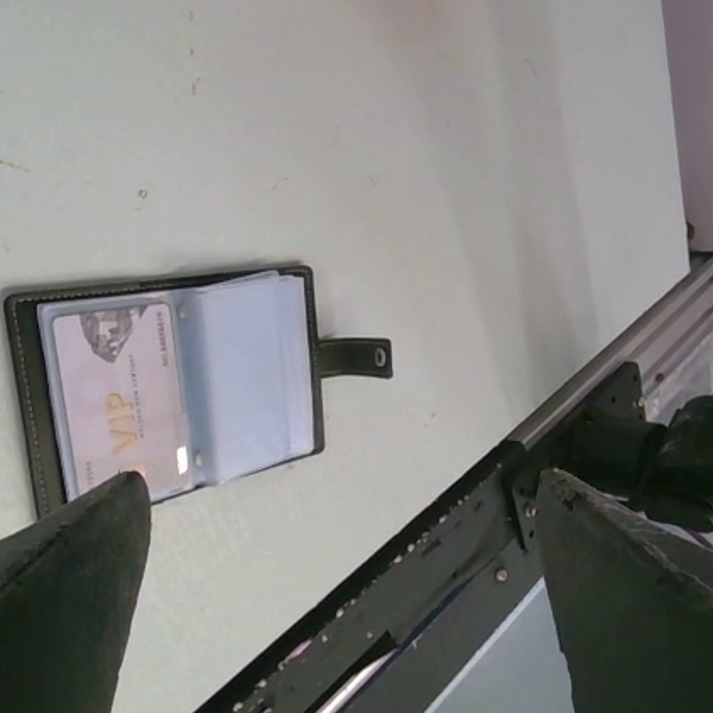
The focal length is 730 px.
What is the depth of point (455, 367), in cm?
48.9
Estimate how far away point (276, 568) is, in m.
0.41
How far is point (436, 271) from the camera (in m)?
0.47
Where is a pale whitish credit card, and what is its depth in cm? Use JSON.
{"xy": [119, 367], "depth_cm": 32.0}
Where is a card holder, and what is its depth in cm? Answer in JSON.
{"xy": [173, 367], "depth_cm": 33.7}
